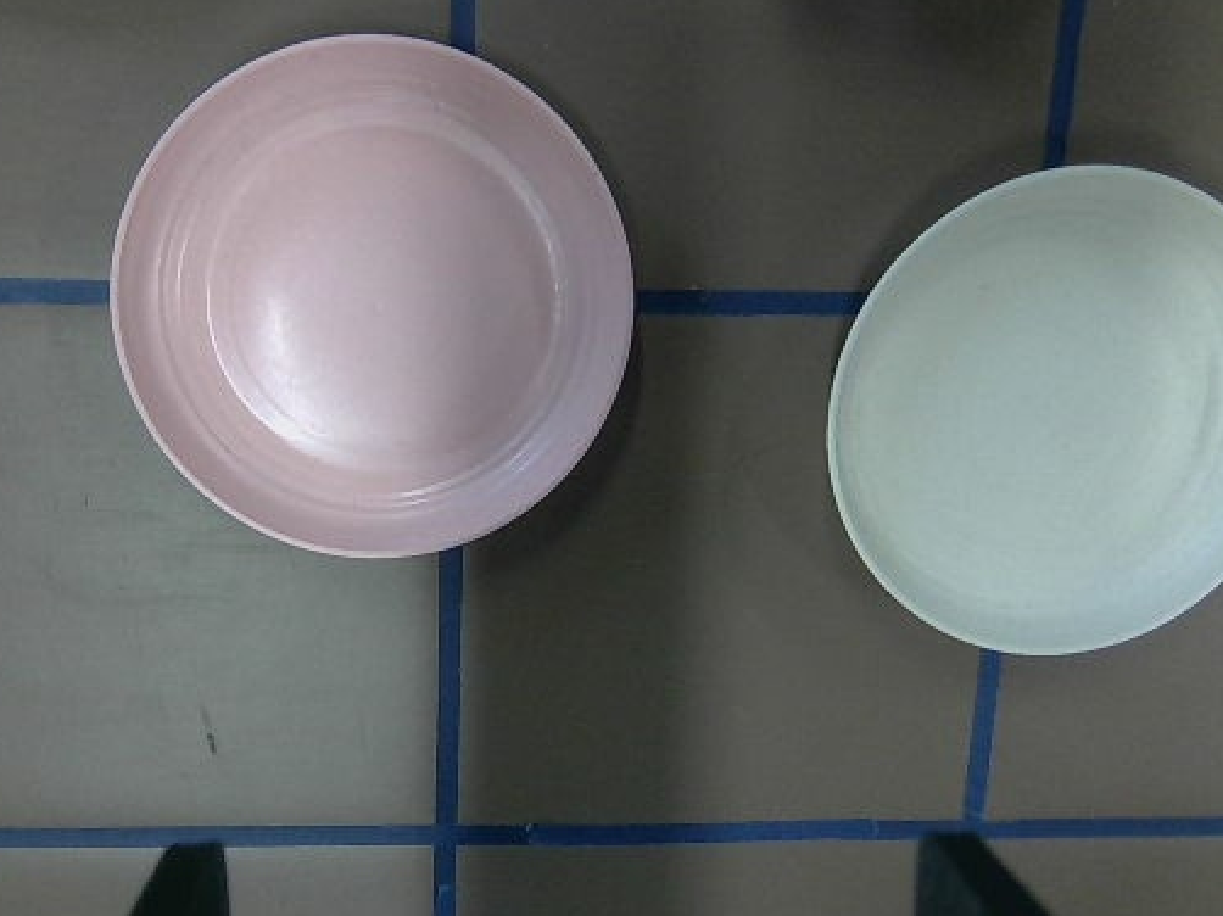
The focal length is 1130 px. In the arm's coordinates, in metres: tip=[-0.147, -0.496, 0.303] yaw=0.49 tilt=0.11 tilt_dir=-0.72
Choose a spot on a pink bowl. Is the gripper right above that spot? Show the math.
Pink bowl: pixel (376, 271)
Going straight down, the gripper lands at: (475, 436)
Offset right in the picture ≈ -0.040 m
Offset up in the picture ≈ 0.068 m
Picture right, in the arm's axes = (cos(yaw), sin(yaw)) = (cos(0.49), sin(0.49)) = (0.882, 0.471)
Picture up, in the arm's axes = (-sin(yaw), cos(yaw)) = (-0.471, 0.882)
Move = offset right × picture right + offset up × picture up = -0.040 × (0.882, 0.471) + 0.068 × (-0.471, 0.882) = (-0.067, 0.041) m
Target = tip + move = (-0.147, -0.496) + (-0.067, 0.041) = (-0.214, -0.455) m
Length of the move = √((-0.067)² + 0.041²) = 0.079 m
Lined up (within 0.02 m)? 0.079 ≥ 0.02, so no
